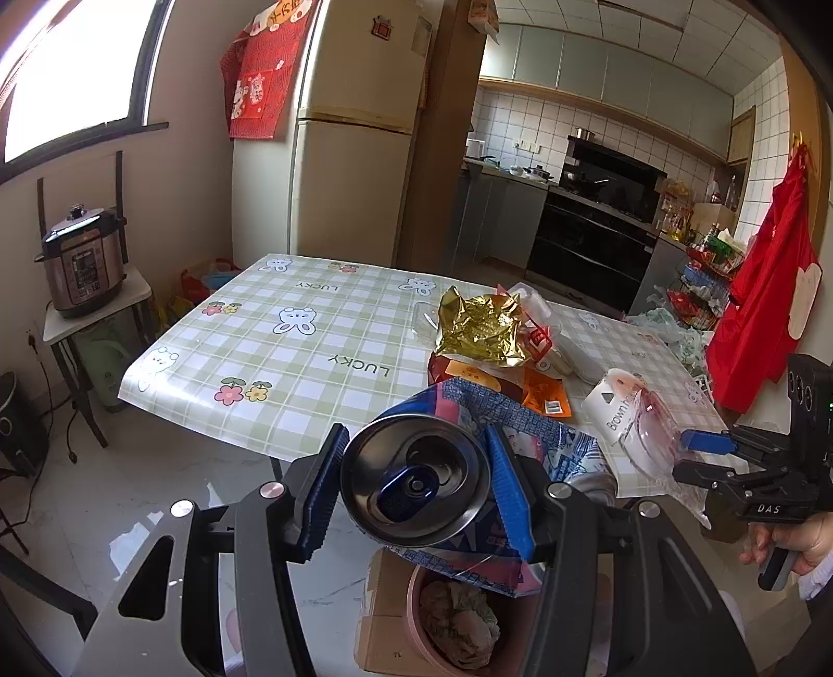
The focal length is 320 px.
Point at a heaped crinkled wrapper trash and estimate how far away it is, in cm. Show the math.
Position in the image: (481, 327)
Edges: (439, 319), (519, 333)
Apparent span = sqrt((519 - 439)^2 + (333 - 319)^2) = 81 px
Actual span ≈ 12.0 cm
Distance = focal length * actual span / apparent span = 320 * 12.0 / 81 = 47.4 cm
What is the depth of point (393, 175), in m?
1.015
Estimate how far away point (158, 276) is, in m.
0.967
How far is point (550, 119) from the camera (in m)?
2.161
